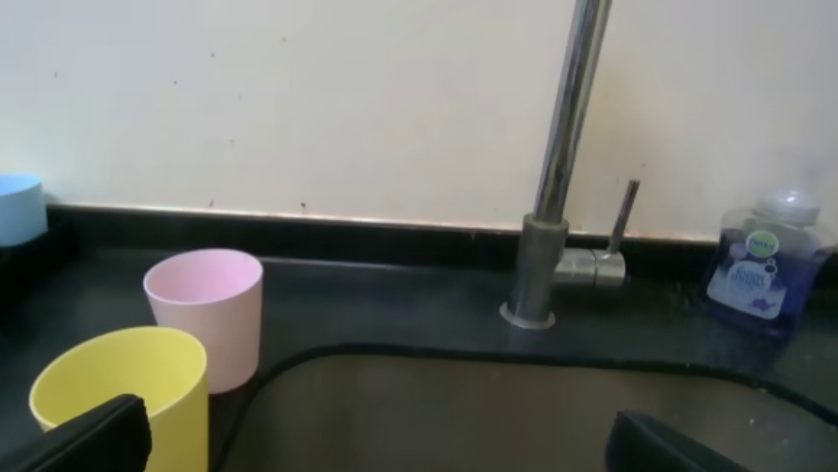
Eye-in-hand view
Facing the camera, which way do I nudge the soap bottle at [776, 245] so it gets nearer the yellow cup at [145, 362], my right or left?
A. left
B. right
B
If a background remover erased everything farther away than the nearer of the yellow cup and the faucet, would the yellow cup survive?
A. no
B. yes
B
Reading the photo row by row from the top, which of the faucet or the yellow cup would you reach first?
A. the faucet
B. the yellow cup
A
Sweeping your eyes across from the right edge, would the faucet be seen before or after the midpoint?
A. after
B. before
B
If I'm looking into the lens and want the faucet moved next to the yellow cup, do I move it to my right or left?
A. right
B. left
A
